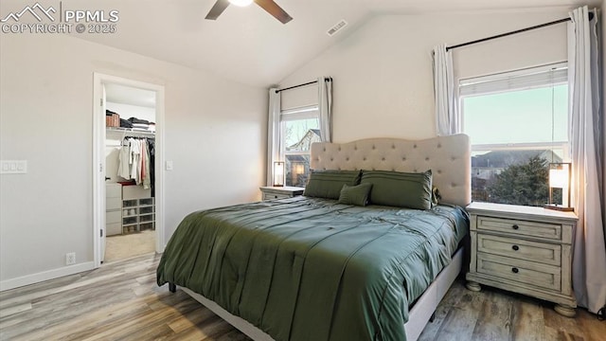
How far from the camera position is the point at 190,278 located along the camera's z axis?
2.01 meters

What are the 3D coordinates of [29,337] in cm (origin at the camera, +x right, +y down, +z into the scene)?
(-182, 112, 177)

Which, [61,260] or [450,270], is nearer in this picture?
[450,270]

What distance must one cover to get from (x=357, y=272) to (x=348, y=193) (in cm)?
175

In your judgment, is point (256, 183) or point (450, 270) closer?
point (450, 270)

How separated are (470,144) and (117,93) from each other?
16.4 feet

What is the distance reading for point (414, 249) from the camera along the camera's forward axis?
1530 millimetres

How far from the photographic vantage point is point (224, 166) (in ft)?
13.8

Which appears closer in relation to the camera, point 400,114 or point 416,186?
point 416,186

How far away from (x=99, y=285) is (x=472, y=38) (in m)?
4.55

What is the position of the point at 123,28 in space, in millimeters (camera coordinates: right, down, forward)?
(-1930, -1523, 2846)

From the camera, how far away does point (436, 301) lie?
185cm

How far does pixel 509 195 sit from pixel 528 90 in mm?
1078

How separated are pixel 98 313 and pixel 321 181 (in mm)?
2466

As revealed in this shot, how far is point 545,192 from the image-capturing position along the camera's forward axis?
102 inches

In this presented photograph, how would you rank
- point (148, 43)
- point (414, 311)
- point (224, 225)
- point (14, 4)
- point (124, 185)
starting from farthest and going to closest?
point (124, 185) > point (148, 43) > point (14, 4) > point (224, 225) > point (414, 311)

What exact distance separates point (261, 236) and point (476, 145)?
263 cm

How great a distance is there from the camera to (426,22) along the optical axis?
3.16 m

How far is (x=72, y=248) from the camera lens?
2828 millimetres

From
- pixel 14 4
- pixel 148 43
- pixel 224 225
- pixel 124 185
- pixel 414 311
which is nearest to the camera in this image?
pixel 414 311

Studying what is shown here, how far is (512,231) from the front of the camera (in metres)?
2.27

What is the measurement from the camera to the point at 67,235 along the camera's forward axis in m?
2.80

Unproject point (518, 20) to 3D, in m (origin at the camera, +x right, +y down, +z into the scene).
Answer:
(2.10, -1.47, 2.58)
